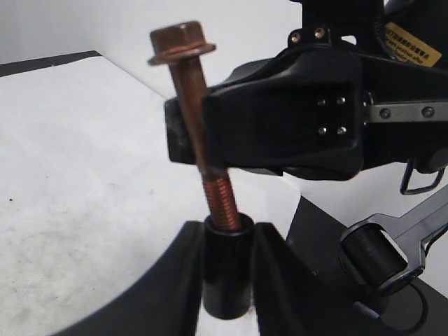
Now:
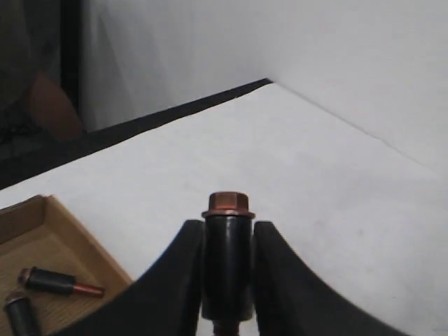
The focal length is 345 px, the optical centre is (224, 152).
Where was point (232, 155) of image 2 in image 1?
[34, 122]
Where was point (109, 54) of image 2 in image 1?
out of view
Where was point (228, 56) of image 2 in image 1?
[51, 25]
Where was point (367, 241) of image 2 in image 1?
[157, 197]
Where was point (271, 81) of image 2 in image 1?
[98, 54]
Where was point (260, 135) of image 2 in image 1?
[72, 106]
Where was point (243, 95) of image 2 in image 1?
[61, 66]
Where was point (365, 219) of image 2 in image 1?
[160, 180]
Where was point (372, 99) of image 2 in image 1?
hidden
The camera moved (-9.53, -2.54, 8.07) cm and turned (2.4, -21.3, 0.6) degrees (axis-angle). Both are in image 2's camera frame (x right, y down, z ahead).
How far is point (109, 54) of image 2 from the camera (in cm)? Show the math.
Same point in image 1: out of view, so can't triangulate
Estimated depth ≈ 115.1 cm
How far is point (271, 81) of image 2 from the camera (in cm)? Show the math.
Same point in image 1: (98, 54)
Lens distortion: small
Without the rotation = (98, 54) rotated by (-2.4, 21.3, -0.6) degrees = (231, 76)
Parallax in x = 231 - 271 = -40 px
Pixels from centre = 231 - 224 = 7 px
Depth = (focal length * move right - pixels from centre * move ahead) / parallax = (345 * (-9.53) - 7 * 8.07) / (-40) = (-3287.85 - 56.49) / (-40) = -3344.34 / (-40) = 83.6 cm
